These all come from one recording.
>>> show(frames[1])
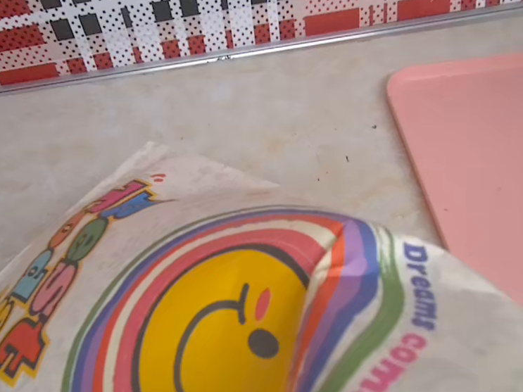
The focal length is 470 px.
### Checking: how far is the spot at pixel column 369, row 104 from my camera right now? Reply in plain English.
18.7in or so.

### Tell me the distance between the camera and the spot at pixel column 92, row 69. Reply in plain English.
I'd say 23.0in.

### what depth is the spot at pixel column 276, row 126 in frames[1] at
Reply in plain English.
18.3in from the camera.

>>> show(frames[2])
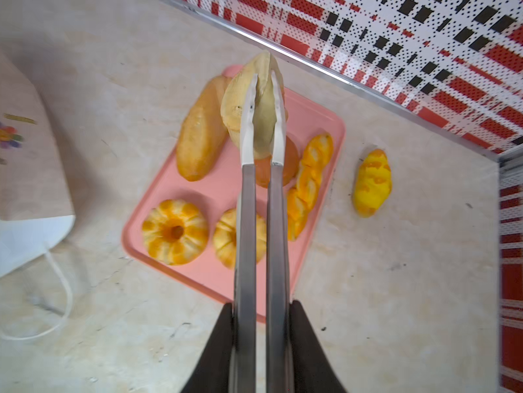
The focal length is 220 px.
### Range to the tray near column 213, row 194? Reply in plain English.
14.4in, roughly.

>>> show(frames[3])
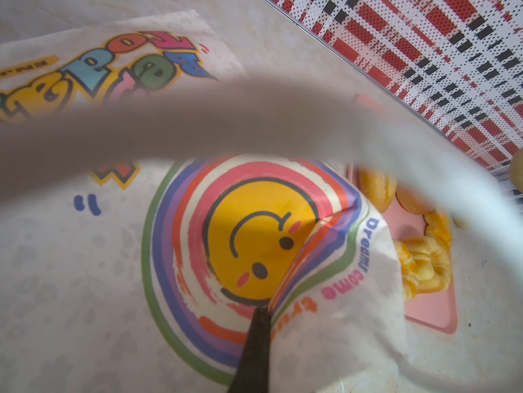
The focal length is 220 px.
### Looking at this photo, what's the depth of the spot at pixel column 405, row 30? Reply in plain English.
About 17.9in.

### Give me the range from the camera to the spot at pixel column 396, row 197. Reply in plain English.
16.4in, roughly.

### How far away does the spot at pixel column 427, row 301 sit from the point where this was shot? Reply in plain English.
Approximately 14.8in.

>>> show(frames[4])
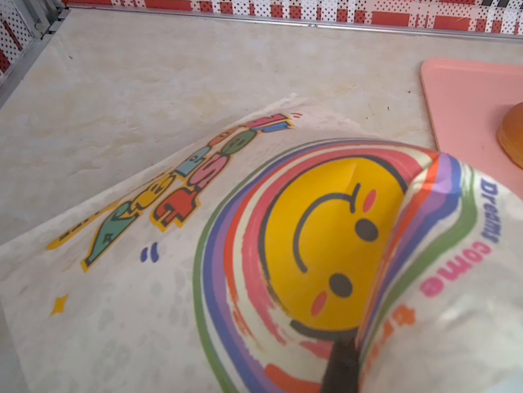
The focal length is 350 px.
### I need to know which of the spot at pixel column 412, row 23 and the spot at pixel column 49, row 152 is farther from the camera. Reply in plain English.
the spot at pixel column 412, row 23

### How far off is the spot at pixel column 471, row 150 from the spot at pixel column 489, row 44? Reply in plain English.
It's about 9.6in.

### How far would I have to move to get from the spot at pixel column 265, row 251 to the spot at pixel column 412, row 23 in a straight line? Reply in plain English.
Best guess: 23.1in.

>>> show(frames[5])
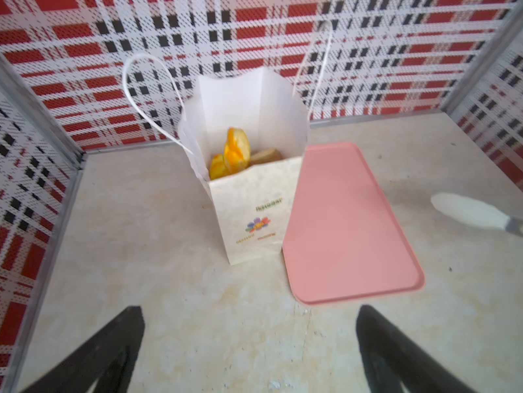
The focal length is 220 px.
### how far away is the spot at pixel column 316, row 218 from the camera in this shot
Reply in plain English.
Roughly 20.5in.

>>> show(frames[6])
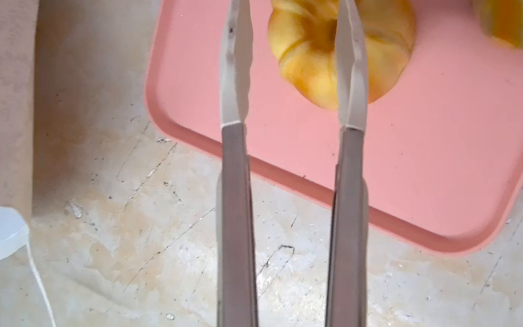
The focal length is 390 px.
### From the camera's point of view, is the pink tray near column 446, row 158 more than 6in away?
yes

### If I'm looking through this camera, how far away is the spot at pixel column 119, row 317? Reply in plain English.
I'd estimate 14.0in.

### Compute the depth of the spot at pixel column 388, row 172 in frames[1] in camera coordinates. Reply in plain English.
Looks like 16.4in.

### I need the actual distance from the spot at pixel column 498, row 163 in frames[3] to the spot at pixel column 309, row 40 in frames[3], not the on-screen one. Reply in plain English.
The distance is about 28.8in.

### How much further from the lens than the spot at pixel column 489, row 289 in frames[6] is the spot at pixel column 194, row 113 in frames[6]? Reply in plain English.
2.8in more distance.

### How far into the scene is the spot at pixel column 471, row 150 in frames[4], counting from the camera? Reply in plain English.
I'd estimate 14.9in.

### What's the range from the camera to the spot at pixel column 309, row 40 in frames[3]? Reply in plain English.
The spot at pixel column 309, row 40 in frames[3] sits about 17.5in away.

